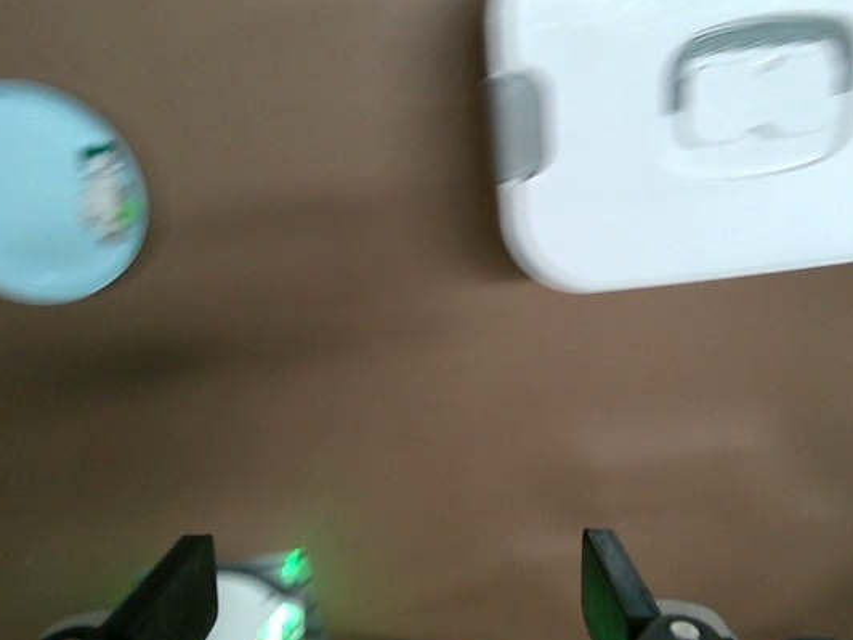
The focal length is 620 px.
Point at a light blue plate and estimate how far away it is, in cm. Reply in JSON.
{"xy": [36, 196], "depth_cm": 54.0}
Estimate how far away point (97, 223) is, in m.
0.549
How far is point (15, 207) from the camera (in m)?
0.543
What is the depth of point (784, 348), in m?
0.635
